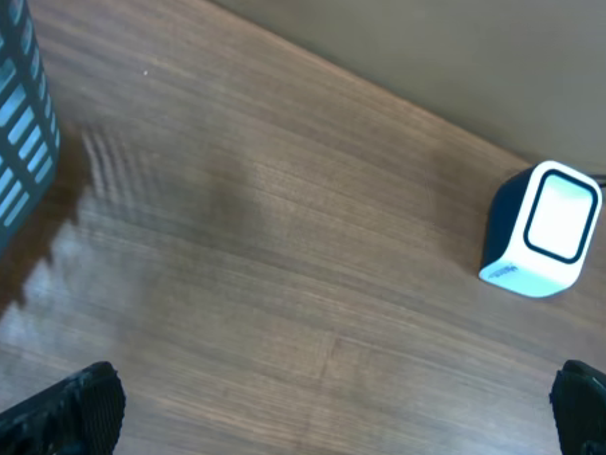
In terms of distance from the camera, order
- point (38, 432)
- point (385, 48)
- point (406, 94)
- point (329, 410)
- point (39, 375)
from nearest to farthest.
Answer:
point (38, 432) → point (39, 375) → point (329, 410) → point (385, 48) → point (406, 94)

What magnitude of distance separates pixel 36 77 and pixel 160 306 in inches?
7.51

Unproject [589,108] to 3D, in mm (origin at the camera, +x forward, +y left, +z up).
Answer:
(423, -295, 123)

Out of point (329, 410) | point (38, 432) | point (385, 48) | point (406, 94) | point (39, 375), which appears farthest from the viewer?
point (406, 94)

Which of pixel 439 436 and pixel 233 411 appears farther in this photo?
pixel 439 436

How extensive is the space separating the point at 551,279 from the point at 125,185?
413mm

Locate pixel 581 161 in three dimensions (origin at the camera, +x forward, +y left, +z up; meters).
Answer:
(0.494, -0.335, 0.079)

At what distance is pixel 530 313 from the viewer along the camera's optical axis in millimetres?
458

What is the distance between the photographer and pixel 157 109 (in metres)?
0.425

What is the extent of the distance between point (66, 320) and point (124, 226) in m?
0.086

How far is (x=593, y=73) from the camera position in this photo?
1.266 feet

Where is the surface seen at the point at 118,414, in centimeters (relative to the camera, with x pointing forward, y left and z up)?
(9.9, 4.0, -4.1)

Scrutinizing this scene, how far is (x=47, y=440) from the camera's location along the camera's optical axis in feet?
0.247

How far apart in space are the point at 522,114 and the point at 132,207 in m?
0.412

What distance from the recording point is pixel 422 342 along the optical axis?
0.419m

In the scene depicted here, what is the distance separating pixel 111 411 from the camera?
3.75 inches

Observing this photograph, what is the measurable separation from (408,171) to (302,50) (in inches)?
7.02

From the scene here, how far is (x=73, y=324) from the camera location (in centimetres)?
35.5

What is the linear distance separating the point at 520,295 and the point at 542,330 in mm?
45

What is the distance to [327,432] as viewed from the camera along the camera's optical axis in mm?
374

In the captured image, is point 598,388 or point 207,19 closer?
point 598,388

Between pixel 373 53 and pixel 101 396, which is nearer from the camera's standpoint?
pixel 101 396

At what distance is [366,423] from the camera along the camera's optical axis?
0.384m
